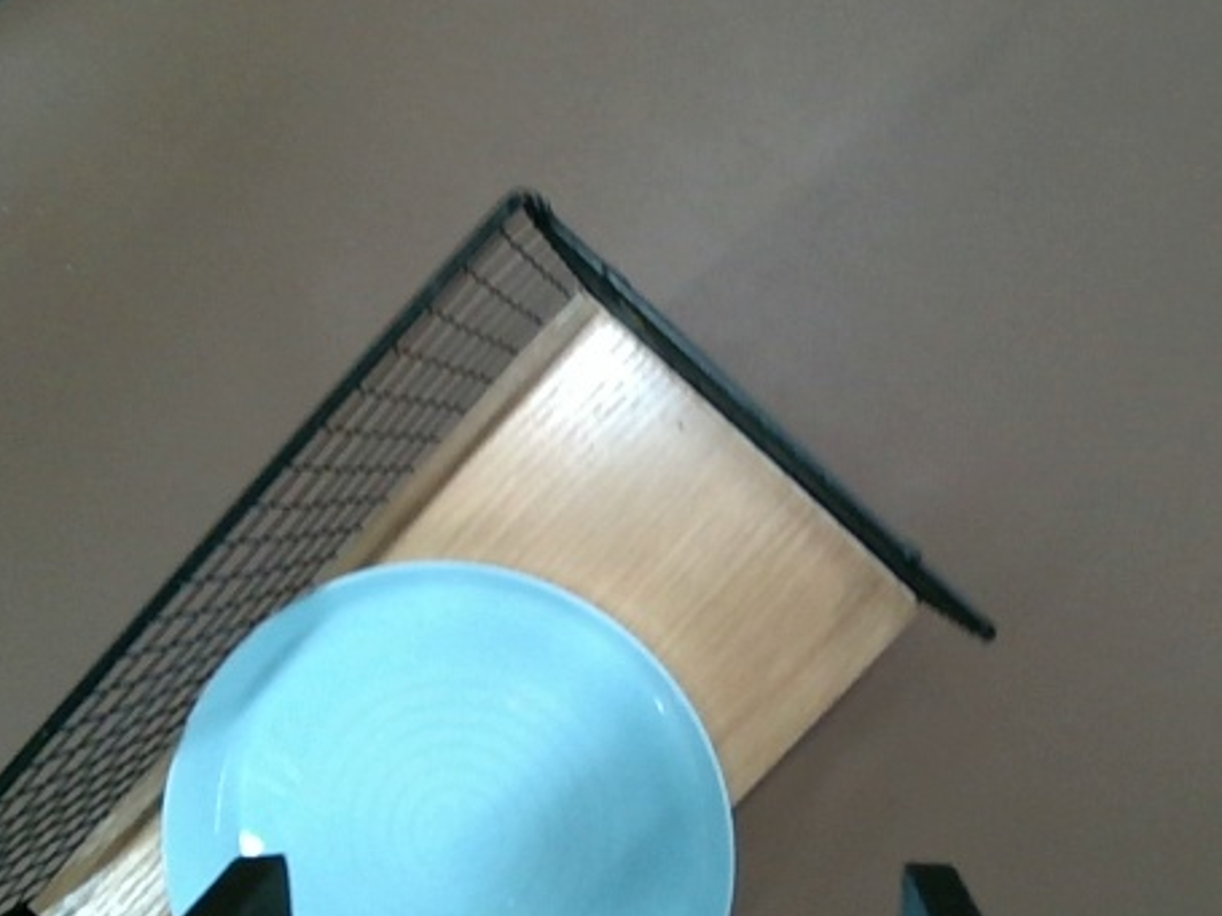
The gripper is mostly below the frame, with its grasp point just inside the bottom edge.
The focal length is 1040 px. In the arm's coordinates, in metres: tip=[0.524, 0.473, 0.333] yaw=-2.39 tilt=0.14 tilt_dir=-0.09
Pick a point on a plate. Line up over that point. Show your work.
Plate: pixel (447, 844)
Where the gripper would land: (684, 697)
Offset right in the picture ≈ -0.079 m
Offset up in the picture ≈ -0.051 m
Picture right, in the arm's axes = (cos(yaw), sin(yaw)) = (cos(-2.39), sin(-2.39)) = (-0.731, -0.683)
Picture up, in the arm's axes = (-sin(yaw), cos(yaw)) = (0.683, -0.731)
Move = offset right × picture right + offset up × picture up = -0.079 × (-0.731, -0.683) + (-0.051) × (0.683, -0.731) = (0.023, 0.091) m
New position = tip + move = (0.524, 0.473) + (0.023, 0.091) = (0.547, 0.564) m
Distance to move = √(0.023² + 0.091²) = 0.094 m
Lined up to begin with (within 0.02 m)? 0.094 ≥ 0.02, so no
